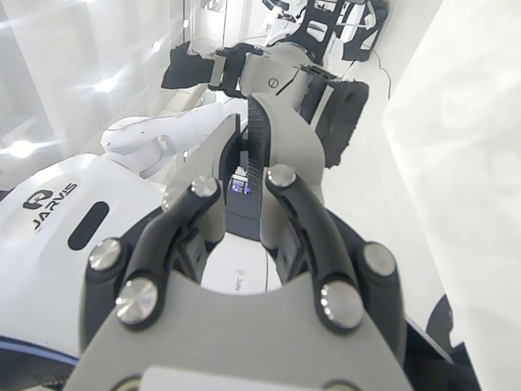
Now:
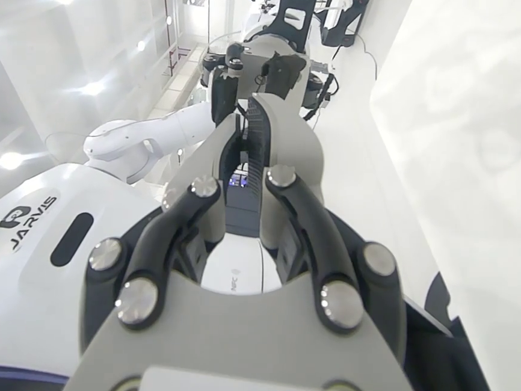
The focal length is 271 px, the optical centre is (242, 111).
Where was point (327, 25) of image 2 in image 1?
[343, 39]
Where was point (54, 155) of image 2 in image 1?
[63, 147]
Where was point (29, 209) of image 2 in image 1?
[51, 193]
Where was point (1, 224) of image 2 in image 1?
[25, 205]
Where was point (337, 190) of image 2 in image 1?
[342, 205]
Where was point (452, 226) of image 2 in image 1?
[459, 245]
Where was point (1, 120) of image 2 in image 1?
[17, 108]
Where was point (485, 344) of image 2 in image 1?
[486, 364]
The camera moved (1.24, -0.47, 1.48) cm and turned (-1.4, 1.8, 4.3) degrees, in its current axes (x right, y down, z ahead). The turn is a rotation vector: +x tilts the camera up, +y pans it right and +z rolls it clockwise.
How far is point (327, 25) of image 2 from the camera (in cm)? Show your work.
Match in image 1: (343, 39)
Lens distortion: small
With the camera's turn undone = (343, 39) rotated by (1.4, -1.8, -4.3) degrees = (328, 26)
Disparity in x = 328 - 327 = 1 px, too small to triangulate
Estimated depth ~ 292.6 cm
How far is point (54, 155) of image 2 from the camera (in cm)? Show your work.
Match in image 1: (63, 147)
Lens distortion: small
With the camera's turn undone = (63, 147) rotated by (1.4, -1.8, -4.3) degrees = (54, 155)
Disparity in x = 54 - 54 = 0 px, too small to triangulate
Estimated depth ~ 527.1 cm
